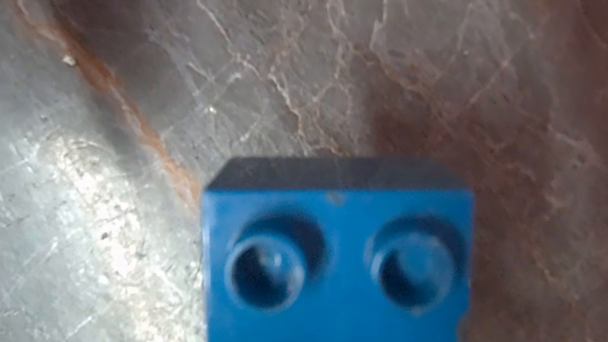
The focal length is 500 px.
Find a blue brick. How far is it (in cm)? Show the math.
Pixel: (336, 241)
Edges: (207, 308), (467, 308)
Size in pixels = 467 − 207 = 260 px
True size ≈ 3.1 cm
Depth = focal length × true size ÷ size in pixels = 500 × 3.1 ÷ 260 = 6.0 cm
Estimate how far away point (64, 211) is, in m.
0.122
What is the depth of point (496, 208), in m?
0.123
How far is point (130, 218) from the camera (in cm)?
12.2
